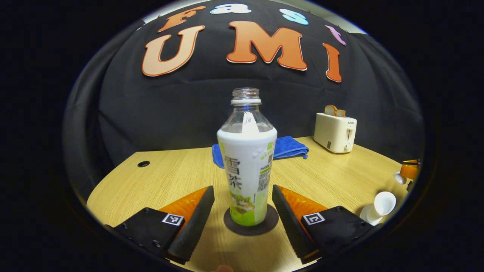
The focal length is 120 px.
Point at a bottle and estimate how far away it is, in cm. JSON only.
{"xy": [247, 133], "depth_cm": 8.7}
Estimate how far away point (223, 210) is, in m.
0.173
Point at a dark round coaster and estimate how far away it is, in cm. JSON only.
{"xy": [271, 221], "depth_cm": 13.4}
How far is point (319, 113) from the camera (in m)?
0.476
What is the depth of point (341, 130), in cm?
32.2
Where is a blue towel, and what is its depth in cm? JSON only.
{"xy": [289, 148], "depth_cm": 37.6}
